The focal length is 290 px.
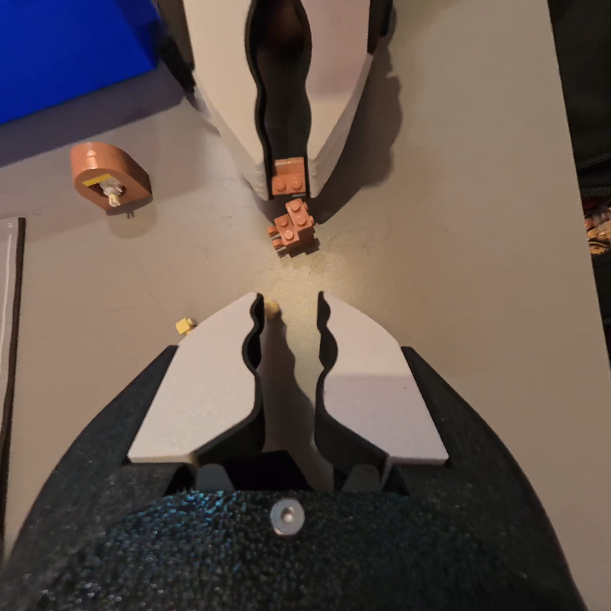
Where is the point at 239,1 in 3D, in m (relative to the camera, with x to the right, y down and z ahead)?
(-0.024, -0.107, 0.107)

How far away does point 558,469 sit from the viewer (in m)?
0.135

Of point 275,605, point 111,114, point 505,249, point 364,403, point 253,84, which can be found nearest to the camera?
point 275,605

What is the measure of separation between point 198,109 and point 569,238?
223mm

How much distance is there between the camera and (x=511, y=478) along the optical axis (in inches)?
2.30

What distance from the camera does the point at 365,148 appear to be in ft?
0.566

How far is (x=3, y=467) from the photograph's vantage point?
154mm

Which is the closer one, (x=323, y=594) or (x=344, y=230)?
(x=323, y=594)

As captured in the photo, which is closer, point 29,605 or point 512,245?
point 29,605

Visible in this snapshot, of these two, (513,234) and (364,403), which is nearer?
(364,403)

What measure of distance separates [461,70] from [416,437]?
20.6 centimetres

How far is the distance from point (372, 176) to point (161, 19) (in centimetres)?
18.6

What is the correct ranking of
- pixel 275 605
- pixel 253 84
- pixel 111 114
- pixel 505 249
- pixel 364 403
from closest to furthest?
pixel 275 605, pixel 364 403, pixel 253 84, pixel 505 249, pixel 111 114

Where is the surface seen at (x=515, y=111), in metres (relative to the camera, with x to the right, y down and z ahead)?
(0.113, -0.104, 0.168)

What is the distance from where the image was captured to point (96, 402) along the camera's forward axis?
0.157 meters

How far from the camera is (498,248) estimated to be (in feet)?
0.511

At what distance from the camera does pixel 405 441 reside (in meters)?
0.065

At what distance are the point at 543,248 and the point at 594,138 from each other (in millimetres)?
90

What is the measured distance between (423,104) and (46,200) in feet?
0.790

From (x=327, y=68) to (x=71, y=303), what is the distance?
0.605 feet

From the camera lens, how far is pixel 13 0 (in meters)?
0.141

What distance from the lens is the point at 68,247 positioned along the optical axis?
0.178 meters

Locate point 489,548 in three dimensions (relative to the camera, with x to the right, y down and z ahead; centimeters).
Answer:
(3.1, 4.1, 4.8)
